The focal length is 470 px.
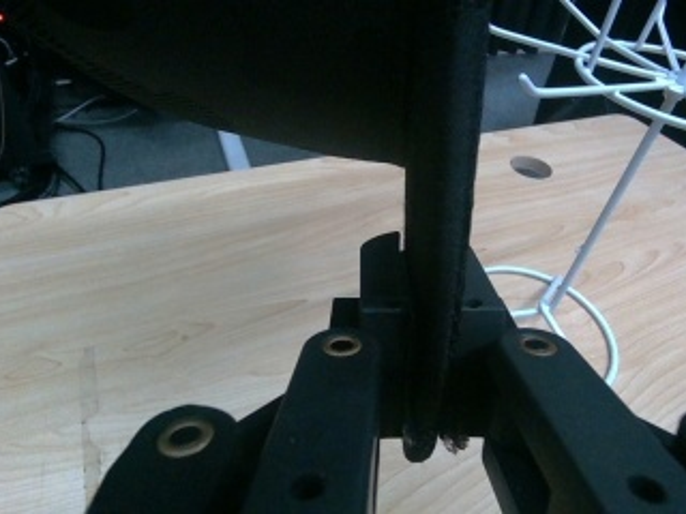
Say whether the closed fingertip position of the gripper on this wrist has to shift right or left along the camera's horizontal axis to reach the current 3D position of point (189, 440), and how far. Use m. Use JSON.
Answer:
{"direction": "left", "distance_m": 0.036}

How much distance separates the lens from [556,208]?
47.7 centimetres

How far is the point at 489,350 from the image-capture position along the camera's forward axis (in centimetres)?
7.7

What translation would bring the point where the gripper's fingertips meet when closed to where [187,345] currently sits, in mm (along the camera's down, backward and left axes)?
(55, -219, 124)

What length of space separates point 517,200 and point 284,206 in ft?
0.804

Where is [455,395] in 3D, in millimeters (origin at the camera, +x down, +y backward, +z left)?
(25, -84, -21)

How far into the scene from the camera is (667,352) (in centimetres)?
34.9

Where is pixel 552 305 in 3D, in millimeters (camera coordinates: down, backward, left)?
(36, -336, -155)

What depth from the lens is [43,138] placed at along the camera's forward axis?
1389mm

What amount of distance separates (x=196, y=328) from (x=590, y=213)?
40.3 cm

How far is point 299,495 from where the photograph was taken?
5.1 cm

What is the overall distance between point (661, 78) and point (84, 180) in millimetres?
1527

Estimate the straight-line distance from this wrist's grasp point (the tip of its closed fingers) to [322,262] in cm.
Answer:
28.9

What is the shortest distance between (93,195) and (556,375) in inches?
18.56

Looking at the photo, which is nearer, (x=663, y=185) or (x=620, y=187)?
(x=620, y=187)

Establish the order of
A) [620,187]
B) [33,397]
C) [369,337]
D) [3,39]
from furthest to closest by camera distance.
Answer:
[3,39] → [33,397] → [620,187] → [369,337]

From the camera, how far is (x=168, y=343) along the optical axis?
33.2 centimetres

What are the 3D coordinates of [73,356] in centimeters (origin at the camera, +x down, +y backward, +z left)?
(6.7, -32.2, 18.0)

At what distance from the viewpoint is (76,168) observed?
4.817 ft

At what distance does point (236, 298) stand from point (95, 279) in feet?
0.368

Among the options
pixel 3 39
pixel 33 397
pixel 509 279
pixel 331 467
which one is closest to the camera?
pixel 331 467

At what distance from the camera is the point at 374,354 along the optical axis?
0.072m

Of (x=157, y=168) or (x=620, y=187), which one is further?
(x=157, y=168)

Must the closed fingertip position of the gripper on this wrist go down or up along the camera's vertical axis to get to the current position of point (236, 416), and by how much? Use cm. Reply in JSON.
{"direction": "down", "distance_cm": 9.3}

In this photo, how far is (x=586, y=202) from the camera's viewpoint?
0.489 metres

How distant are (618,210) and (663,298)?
125mm

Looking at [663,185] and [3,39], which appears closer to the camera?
[663,185]
